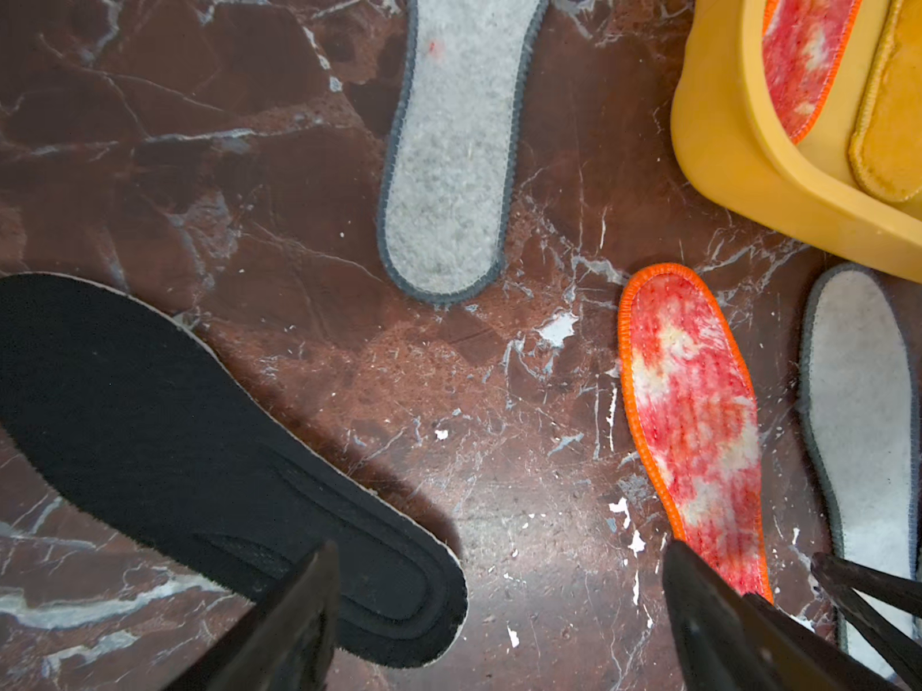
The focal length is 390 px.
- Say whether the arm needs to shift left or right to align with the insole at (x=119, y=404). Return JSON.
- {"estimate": "left"}
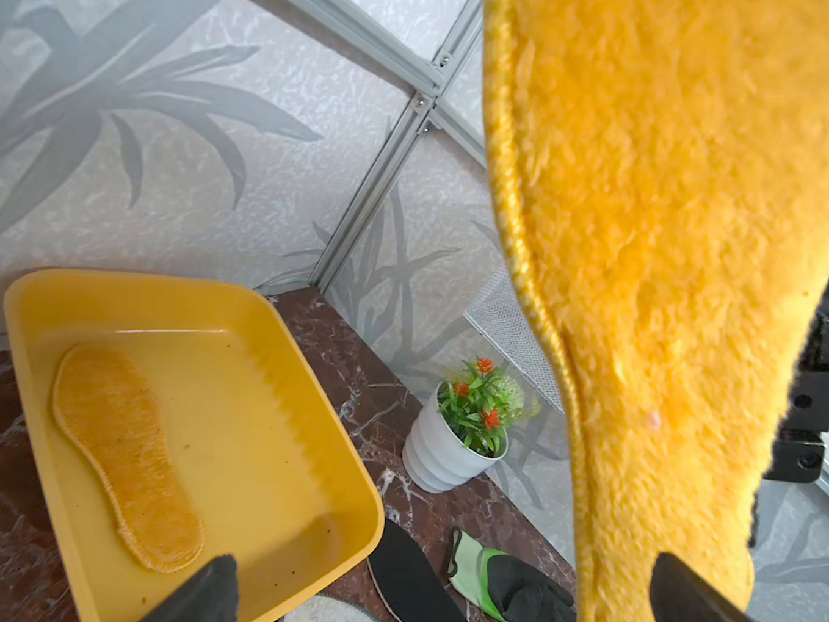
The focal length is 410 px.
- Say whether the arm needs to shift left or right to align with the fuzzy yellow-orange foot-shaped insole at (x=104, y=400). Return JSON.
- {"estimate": "left"}
